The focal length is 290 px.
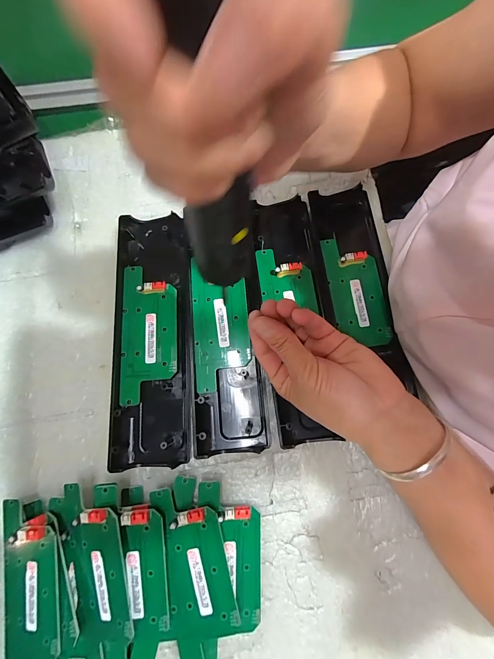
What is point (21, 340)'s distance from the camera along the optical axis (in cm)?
30.7

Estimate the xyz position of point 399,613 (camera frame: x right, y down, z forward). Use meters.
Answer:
(0.128, 0.236, 0.253)

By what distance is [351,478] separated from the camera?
0.276m

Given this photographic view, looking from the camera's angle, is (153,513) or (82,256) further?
(82,256)

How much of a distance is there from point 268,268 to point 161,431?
19.2cm

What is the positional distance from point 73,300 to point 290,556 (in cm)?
32.2

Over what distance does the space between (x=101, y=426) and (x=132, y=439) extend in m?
0.035

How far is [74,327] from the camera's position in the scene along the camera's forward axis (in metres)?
0.309

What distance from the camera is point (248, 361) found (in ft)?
0.937

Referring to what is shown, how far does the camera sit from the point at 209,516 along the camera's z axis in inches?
10.04

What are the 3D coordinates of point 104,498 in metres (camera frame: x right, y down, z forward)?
(-0.119, 0.141, 0.259)

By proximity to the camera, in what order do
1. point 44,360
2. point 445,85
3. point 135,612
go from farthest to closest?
point 44,360
point 135,612
point 445,85

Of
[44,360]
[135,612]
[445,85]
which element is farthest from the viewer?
[44,360]

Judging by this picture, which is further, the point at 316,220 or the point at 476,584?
the point at 316,220

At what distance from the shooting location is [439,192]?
0.269 m

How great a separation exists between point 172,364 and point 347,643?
0.903 feet

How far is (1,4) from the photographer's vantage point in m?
0.756

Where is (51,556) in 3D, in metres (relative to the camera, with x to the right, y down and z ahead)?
(-0.157, 0.182, 0.253)

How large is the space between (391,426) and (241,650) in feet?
0.767

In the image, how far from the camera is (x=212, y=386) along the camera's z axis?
0.284 metres

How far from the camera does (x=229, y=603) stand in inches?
9.87

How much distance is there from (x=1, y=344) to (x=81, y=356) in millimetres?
82
